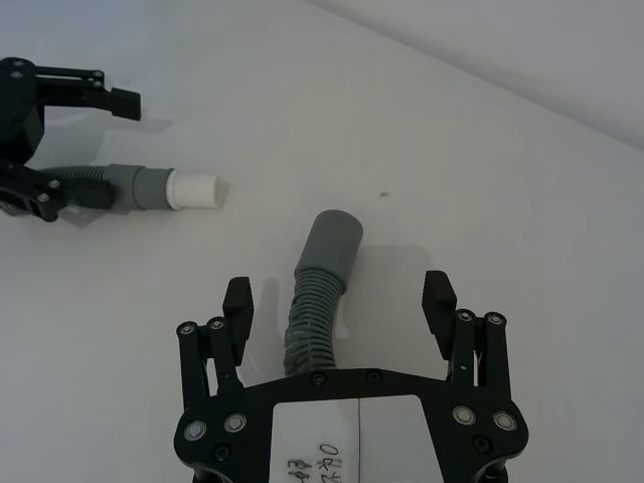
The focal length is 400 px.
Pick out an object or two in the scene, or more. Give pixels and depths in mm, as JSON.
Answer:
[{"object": "smooth cylindrical cuff", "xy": [331, 243], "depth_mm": 183}]

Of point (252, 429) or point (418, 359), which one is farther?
point (418, 359)

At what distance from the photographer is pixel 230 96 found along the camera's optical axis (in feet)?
0.987

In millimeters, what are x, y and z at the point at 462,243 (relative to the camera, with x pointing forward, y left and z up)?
(213, -75, -1)

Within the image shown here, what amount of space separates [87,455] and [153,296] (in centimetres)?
7.5

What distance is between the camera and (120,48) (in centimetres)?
34.9

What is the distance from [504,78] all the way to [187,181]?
0.240 m

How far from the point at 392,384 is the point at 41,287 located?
0.671 ft

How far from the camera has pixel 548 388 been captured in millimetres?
169

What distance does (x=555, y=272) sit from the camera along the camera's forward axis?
0.654 feet

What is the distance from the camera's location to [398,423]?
102mm

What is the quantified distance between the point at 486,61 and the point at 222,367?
29.2 cm

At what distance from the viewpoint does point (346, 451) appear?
9.5cm

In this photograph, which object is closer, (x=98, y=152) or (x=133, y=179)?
(x=133, y=179)

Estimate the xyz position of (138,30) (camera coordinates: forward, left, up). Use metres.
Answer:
(0.366, 0.173, 0.197)

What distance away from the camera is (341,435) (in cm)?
9.9

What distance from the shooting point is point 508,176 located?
237mm

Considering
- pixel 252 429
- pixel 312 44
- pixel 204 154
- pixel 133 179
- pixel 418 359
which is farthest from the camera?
pixel 312 44
